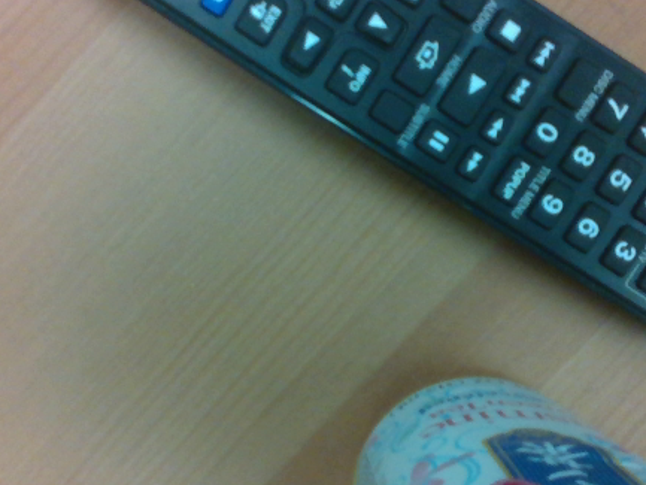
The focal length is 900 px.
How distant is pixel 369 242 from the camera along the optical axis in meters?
0.203

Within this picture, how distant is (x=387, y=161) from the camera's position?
0.184m

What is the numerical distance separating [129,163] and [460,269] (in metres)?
0.077

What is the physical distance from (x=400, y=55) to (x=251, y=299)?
0.062 metres

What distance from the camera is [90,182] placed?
0.199 m

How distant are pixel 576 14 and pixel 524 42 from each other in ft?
0.098

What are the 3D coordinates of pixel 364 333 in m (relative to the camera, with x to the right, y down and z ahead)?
(0.009, 0.021, 0.203)

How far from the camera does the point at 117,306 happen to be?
199 mm

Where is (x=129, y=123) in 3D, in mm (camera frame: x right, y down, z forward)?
(-42, -26, 199)

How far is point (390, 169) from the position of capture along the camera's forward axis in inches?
8.00

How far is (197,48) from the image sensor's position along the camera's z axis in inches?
7.87

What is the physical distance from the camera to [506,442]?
0.152 meters

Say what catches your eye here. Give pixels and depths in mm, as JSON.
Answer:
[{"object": "remote", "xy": [440, 69], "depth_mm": 180}]

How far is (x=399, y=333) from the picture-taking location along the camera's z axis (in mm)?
204

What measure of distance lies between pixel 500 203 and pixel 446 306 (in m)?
0.031
